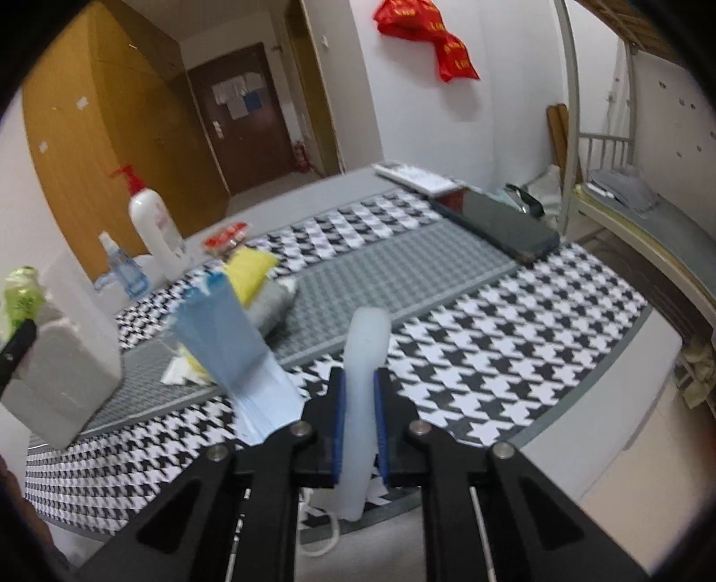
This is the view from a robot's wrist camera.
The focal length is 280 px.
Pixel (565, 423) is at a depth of 125 mm.
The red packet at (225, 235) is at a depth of 364 mm.
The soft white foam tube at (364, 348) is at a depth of 136 mm.
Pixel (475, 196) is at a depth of 324 mm.
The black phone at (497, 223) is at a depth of 269 mm.
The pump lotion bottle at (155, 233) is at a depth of 298 mm.
